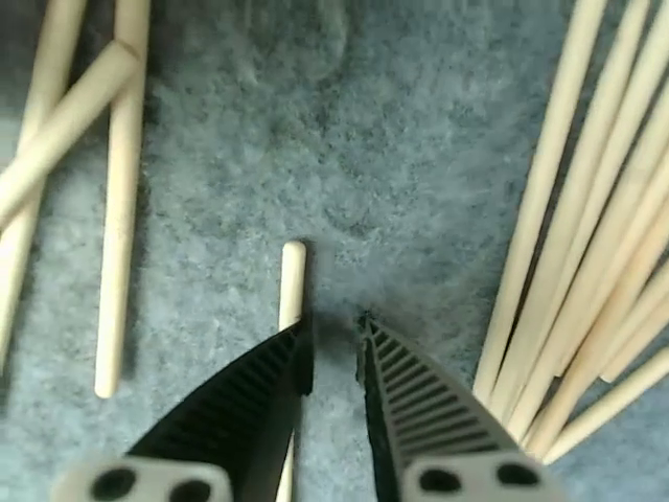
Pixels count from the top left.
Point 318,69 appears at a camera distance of 94 mm.
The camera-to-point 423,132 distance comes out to 101 mm.
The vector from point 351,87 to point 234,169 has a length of 30 mm.
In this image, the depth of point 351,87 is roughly 96 mm.
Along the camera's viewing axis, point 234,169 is 102 mm out.
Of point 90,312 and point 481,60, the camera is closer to point 481,60.
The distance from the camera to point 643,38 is 96 mm.
